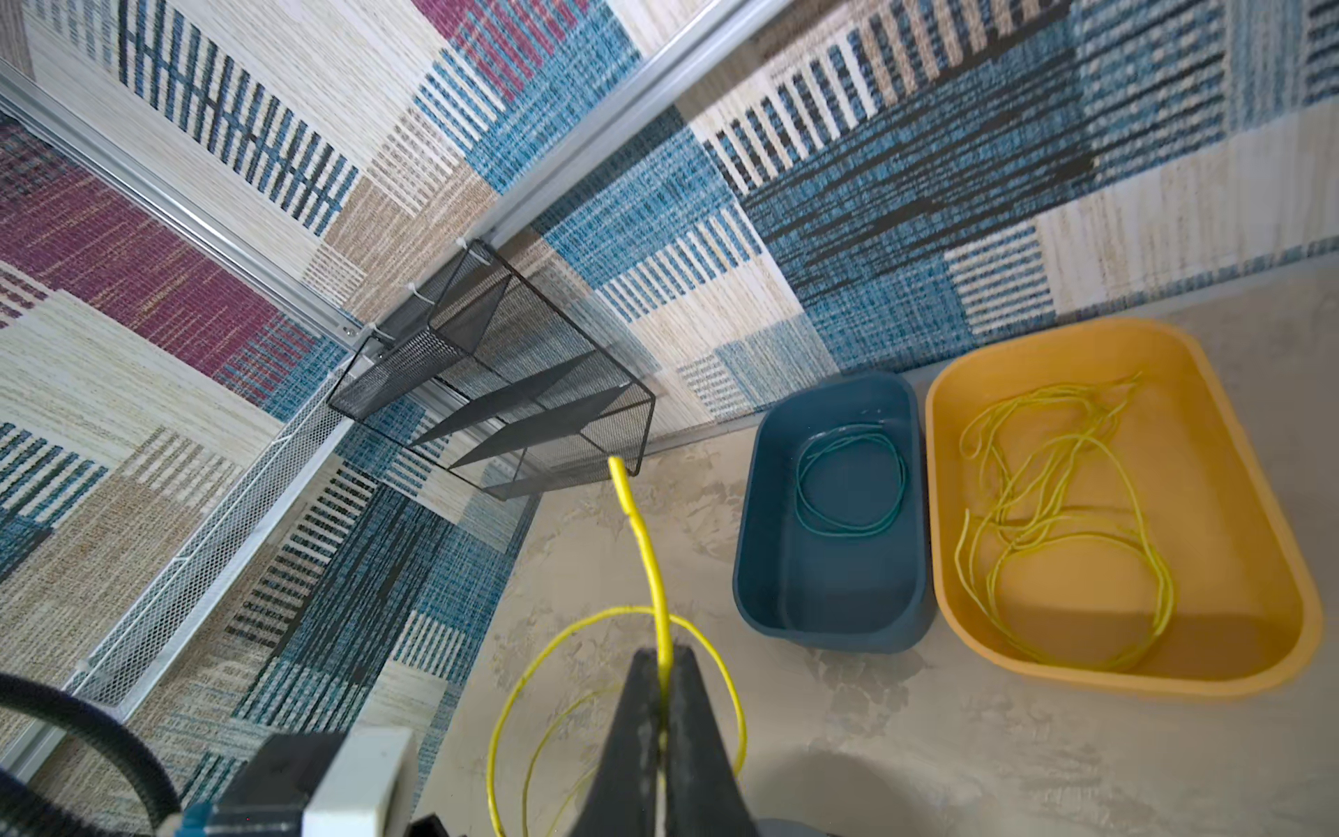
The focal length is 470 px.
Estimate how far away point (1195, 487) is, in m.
0.32
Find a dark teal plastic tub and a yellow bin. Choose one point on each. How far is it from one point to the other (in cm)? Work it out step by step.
Dark teal plastic tub: at (839, 594), depth ≈ 43.3 cm
Yellow bin: at (1076, 573), depth ≈ 33.3 cm
Difference across the image ≈ 14.0 cm
Depth difference = 43.3 − 33.3 = 10.0 cm
Distance = √(difference across the image² + depth difference²) = √(14.0² + 10.0²) = 17.2 cm
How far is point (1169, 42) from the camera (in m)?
0.31
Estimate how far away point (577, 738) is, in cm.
53.6
